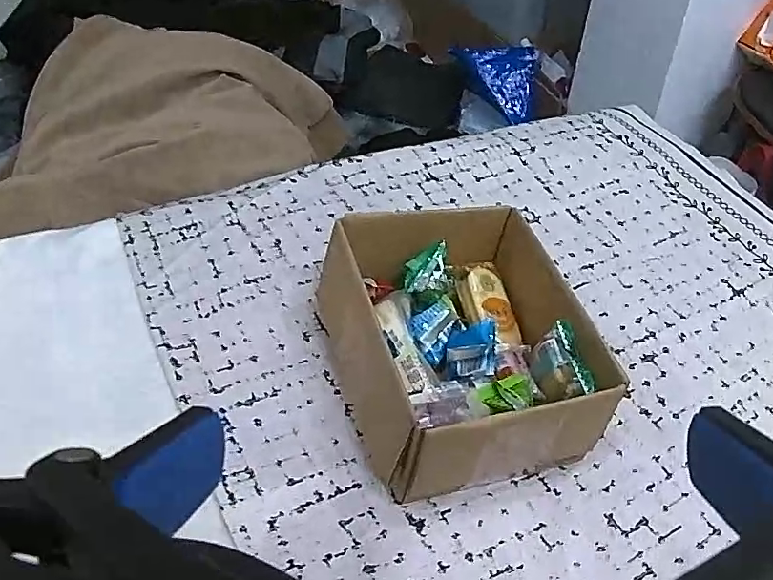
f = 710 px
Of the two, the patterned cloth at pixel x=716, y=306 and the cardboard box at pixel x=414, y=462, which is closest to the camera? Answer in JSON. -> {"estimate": "cardboard box"}
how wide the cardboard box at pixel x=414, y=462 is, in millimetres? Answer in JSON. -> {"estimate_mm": 187}
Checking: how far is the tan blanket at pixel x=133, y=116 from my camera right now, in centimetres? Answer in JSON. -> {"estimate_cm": 91.5}
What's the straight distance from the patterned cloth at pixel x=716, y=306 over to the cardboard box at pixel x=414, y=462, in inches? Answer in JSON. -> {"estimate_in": 14.8}
